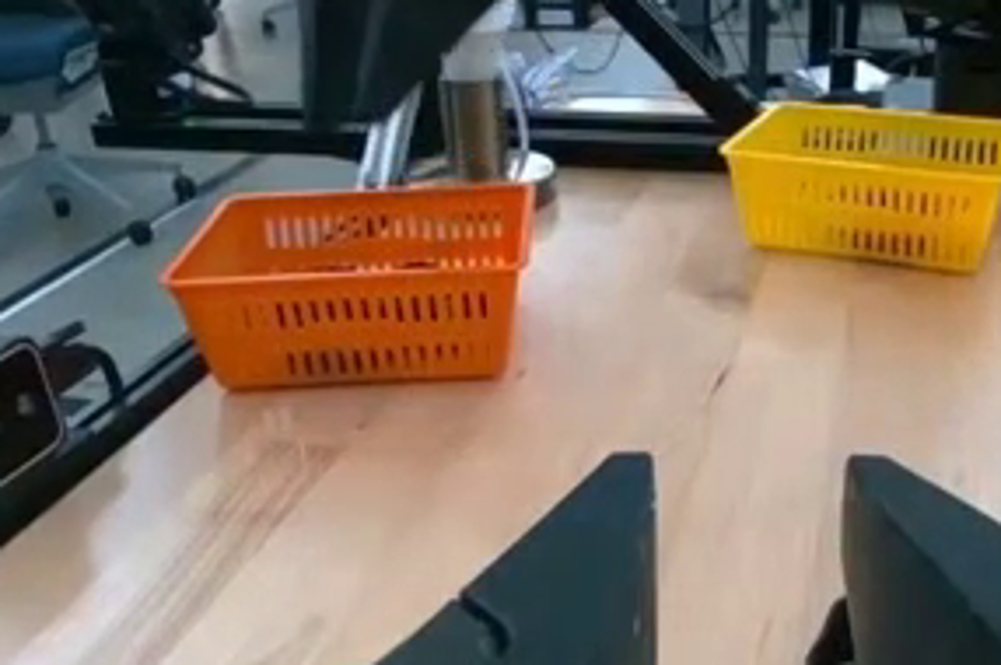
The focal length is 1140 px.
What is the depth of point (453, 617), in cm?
7.2
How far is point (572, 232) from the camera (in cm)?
66.3
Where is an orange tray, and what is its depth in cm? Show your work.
Pixel: (337, 285)
Edge pixels: (173, 295), (516, 279)
Apparent size = sqrt((516 - 173)**2 + (295 - 279)**2) = 343 px
Actual size ~ 14.0 cm
Distance = focal length * actual size / apparent size = 1140 * 14.0 / 343 = 46.5 cm
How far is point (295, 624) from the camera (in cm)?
35.3
